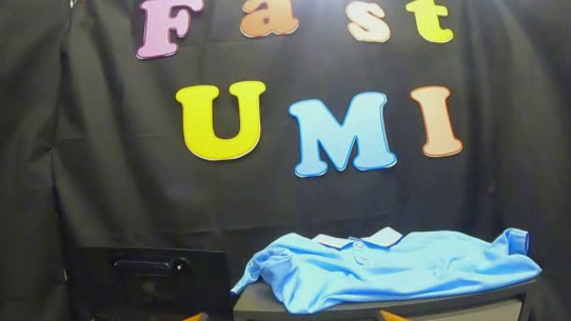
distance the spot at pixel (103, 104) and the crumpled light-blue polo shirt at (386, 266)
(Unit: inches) Around 44in, point to point.
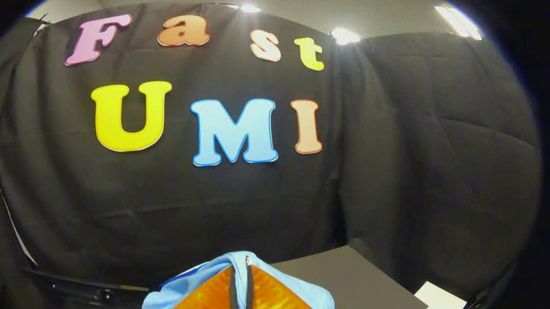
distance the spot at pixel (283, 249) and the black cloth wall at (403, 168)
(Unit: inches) Around 30in, point to point.
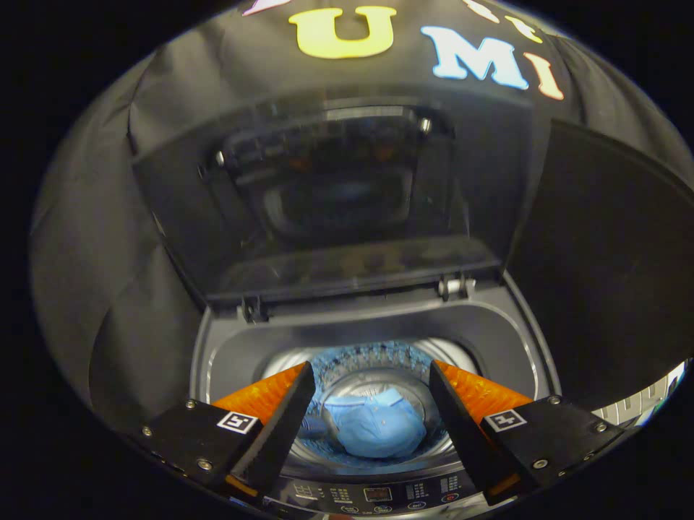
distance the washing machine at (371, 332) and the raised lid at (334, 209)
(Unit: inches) Around 6in, point to point.
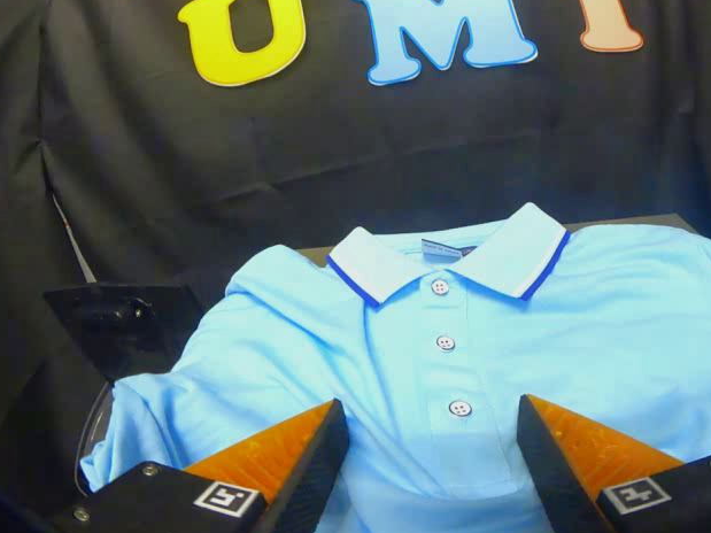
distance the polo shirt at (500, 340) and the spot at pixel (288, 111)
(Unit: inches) Around 29in, point to point.
